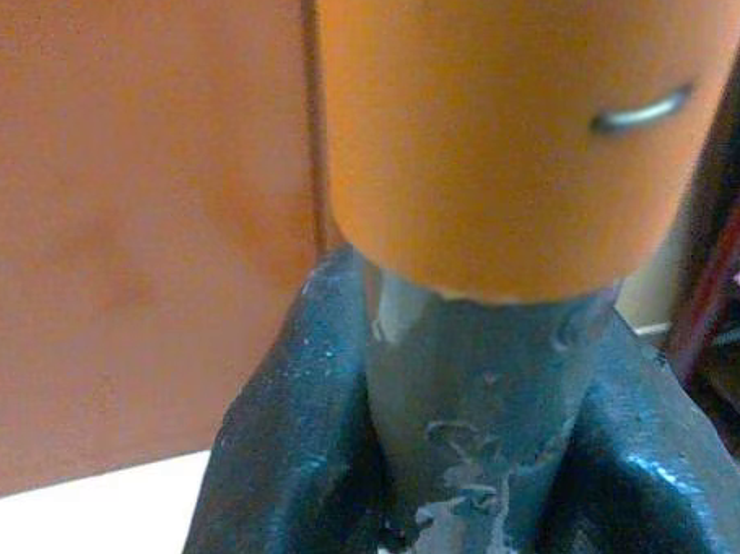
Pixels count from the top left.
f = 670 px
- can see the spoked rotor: 0
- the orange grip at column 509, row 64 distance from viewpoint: 42 millimeters
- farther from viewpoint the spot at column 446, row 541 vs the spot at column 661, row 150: the spot at column 446, row 541
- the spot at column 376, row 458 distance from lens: 66 millimeters
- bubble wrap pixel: not in frame
